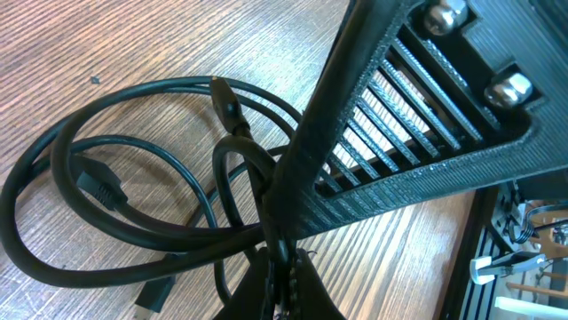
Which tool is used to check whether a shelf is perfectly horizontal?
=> A spirit level
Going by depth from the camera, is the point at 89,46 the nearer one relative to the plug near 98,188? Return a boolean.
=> false
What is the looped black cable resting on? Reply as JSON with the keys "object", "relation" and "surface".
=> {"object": "black cable", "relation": "on", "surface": "wooden surface"}
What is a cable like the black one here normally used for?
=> It is normally used to carry electrical power or data between devices.
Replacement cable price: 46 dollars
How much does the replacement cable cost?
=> The replacement cable costs 46 dollars.
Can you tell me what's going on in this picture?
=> A black gripper with a ribbed finger is at a looped black cable on a wood-grain surface, with some metal hardware and wires visible at the lower right.
